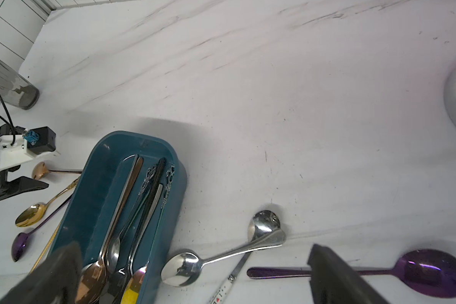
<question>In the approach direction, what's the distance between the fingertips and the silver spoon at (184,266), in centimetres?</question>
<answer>15 centimetres.</answer>
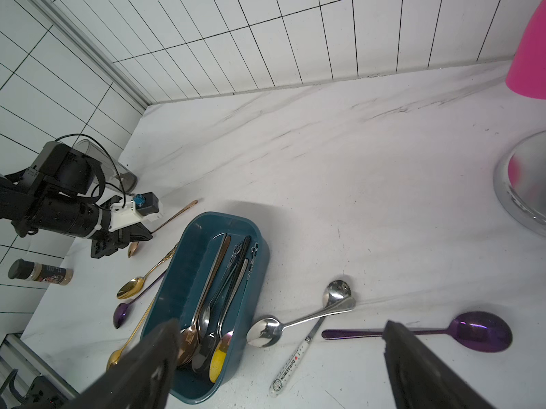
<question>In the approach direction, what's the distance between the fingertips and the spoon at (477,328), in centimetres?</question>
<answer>11 centimetres.</answer>
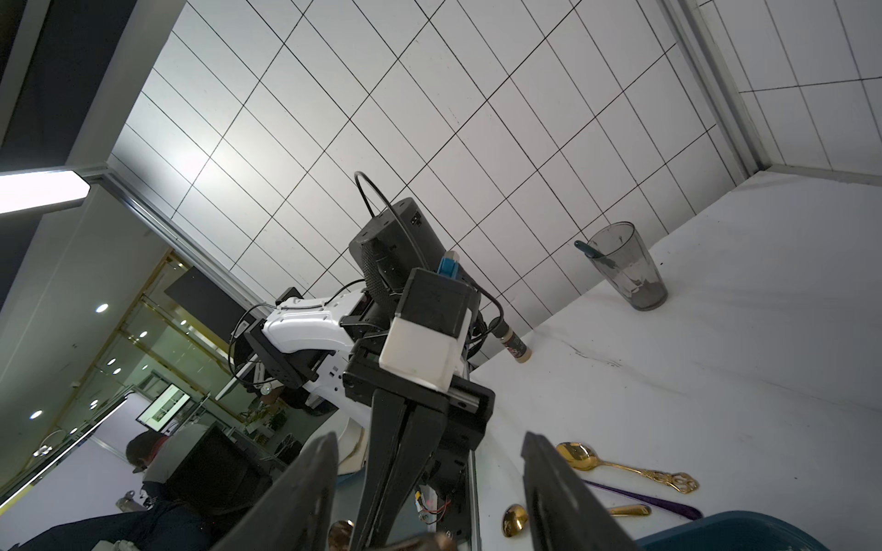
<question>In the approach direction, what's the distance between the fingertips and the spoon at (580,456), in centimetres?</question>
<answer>23 centimetres.</answer>
